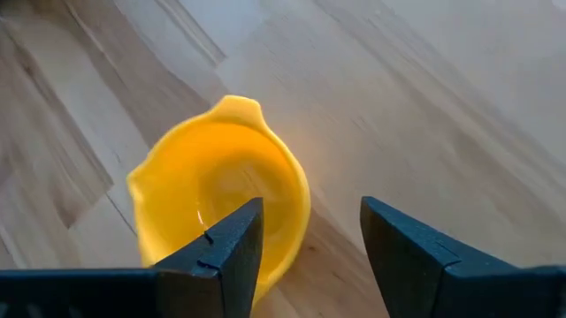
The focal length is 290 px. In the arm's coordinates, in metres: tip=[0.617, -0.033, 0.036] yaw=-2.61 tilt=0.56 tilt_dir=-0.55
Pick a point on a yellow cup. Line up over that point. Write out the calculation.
Yellow cup: at (217, 191)
Going straight down, the gripper lands at: (329, 205)
Error right in the picture ≈ -0.057 m
Error up in the picture ≈ 0.007 m
Picture right, in the arm's axes = (cos(yaw), sin(yaw)) = (cos(-2.61), sin(-2.61)) = (-0.862, -0.507)
Picture up, in the arm's axes = (-sin(yaw), cos(yaw)) = (0.507, -0.862)
Move = error right × picture right + error up × picture up = -0.057 × (-0.862, -0.507) + 0.007 × (0.507, -0.862) = (0.053, 0.023) m
Target = tip + move = (0.617, -0.033) + (0.053, 0.023) = (0.670, -0.010) m
Length of the move = √(0.053² + 0.023²) = 0.058 m
Lined up already (within 0.02 m)? 0.058 ≥ 0.02, so no
